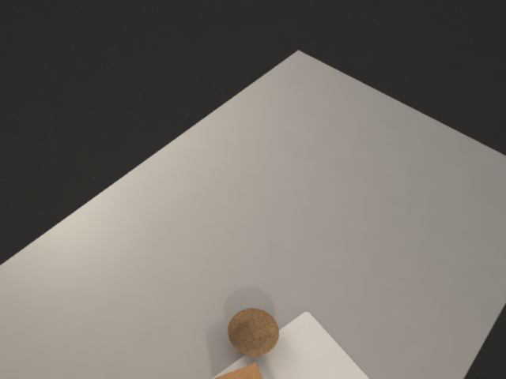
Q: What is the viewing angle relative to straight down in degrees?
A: about 41 deg
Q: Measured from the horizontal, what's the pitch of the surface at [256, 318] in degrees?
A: about 39 deg
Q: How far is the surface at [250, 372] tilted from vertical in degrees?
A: about 90 deg
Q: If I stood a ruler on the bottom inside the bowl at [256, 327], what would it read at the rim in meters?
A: about 0.020 metres
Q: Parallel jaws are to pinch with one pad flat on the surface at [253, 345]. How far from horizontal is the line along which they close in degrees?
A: about 89 deg
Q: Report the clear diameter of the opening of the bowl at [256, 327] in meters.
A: about 0.087 metres
